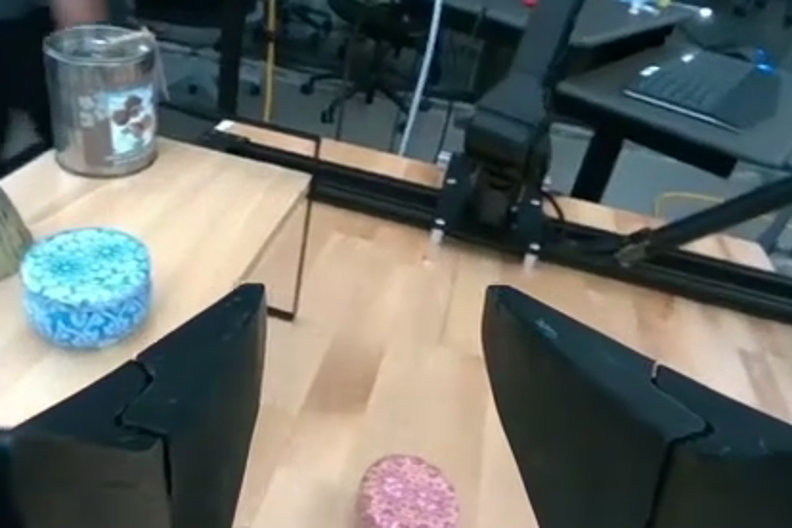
(1) Is a leftward sweep from the image centre the one that risks meeting the blue patterned holder located at (87, 266)?
Solution: yes
(2) Would the NumPy slice img[:, img.shape[1] // 2:] include the blue patterned holder located at (87, 266)?
Solution: no
